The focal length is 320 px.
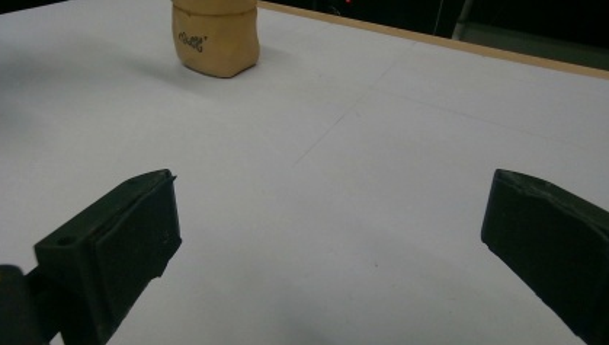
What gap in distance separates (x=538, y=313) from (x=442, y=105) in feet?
0.600

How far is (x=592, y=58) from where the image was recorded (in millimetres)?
1285

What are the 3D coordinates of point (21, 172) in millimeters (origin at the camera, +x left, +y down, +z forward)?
(181, 0, 200)

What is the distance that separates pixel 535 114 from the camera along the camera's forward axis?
0.269 meters

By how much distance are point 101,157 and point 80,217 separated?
0.177 metres

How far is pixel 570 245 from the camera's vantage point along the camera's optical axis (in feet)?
0.222

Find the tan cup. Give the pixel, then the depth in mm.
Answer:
(212, 37), 277 mm

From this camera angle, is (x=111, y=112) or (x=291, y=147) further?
(x=111, y=112)

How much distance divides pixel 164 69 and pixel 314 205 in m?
0.234

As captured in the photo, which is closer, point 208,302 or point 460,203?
point 208,302

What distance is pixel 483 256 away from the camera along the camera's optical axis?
0.162 m

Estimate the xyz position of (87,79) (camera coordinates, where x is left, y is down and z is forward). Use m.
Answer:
(0.206, -0.089, 0.298)

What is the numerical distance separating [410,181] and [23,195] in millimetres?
235

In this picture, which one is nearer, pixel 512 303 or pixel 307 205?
pixel 512 303

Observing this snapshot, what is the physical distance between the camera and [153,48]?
0.355 m

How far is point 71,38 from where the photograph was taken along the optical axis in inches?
14.61

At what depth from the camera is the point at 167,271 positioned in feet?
0.496

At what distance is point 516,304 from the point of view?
0.144 meters
